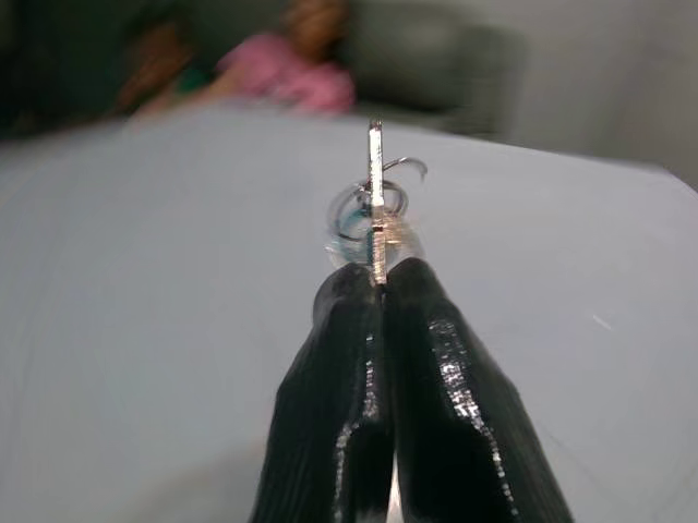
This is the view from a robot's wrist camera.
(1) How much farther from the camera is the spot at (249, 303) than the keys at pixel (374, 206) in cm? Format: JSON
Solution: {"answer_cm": 13}
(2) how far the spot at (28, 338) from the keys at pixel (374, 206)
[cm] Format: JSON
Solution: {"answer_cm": 19}
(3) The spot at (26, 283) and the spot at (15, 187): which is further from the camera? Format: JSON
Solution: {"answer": "spot at (15, 187)"}
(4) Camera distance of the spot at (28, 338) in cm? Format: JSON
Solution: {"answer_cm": 21}
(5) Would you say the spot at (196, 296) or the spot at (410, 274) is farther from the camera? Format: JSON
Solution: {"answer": "spot at (196, 296)"}
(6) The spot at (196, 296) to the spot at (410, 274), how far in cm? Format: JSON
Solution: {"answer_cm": 19}
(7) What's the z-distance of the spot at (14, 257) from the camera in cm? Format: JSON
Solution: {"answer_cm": 27}
